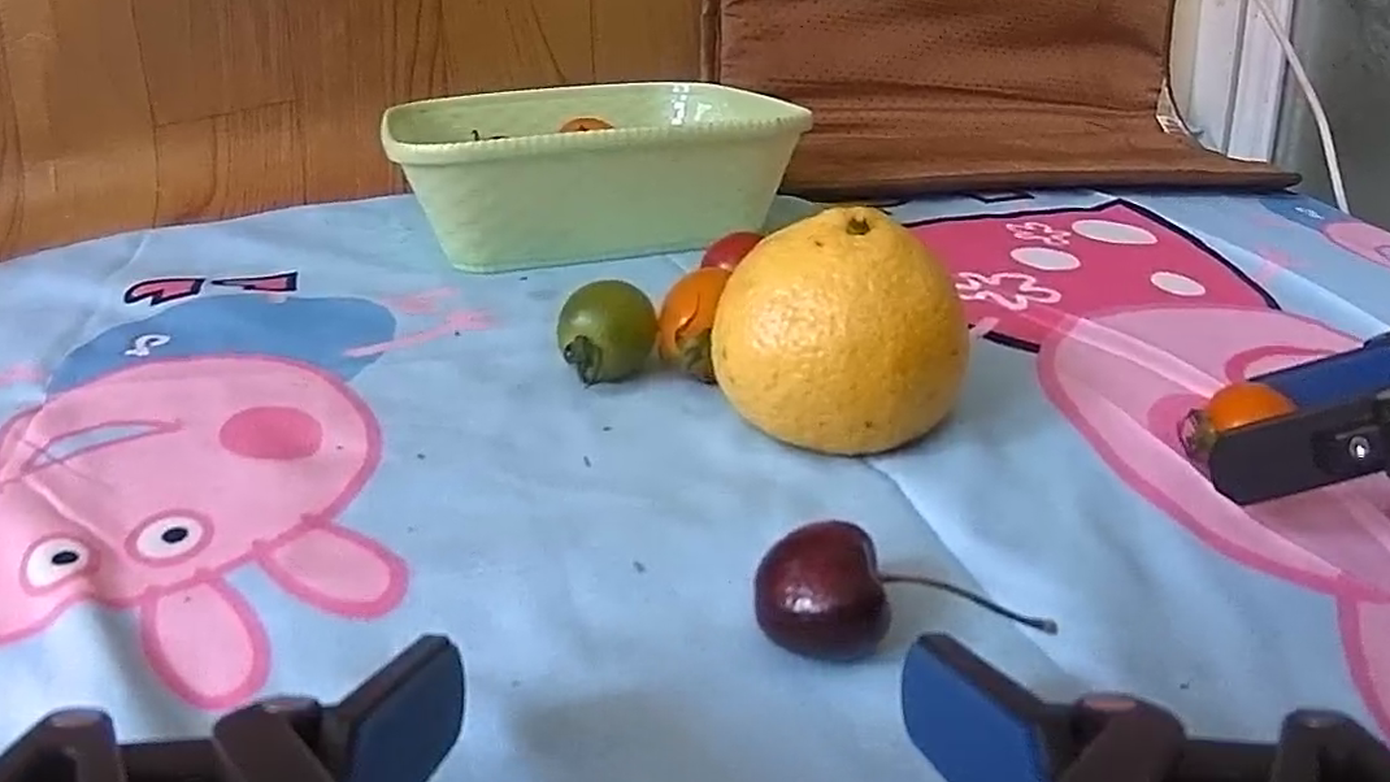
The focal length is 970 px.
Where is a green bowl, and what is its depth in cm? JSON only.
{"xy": [596, 192], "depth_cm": 36.1}
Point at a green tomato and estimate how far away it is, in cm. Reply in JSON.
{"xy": [606, 322], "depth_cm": 27.5}
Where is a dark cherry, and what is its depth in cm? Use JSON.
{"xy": [820, 589], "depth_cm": 17.8}
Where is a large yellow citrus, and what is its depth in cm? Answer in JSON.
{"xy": [843, 329], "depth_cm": 22.5}
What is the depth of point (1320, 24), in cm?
58.4
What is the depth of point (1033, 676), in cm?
18.1
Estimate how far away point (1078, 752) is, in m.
0.096
